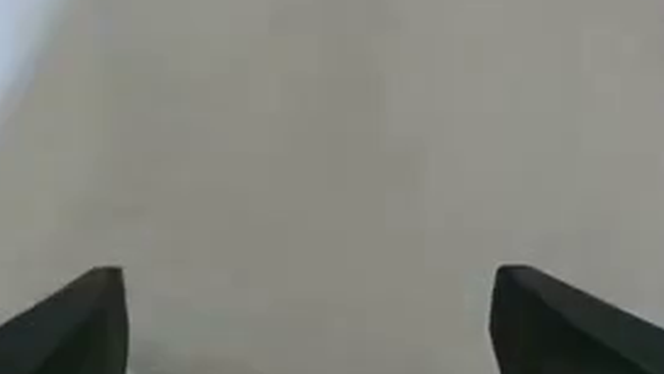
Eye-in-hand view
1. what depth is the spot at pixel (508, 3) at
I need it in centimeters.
27.4
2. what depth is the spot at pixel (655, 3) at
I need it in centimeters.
29.1
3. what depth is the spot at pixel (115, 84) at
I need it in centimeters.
22.7
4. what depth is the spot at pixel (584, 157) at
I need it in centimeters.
26.5
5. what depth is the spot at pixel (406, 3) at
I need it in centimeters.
26.3
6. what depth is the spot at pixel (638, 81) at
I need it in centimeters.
27.9
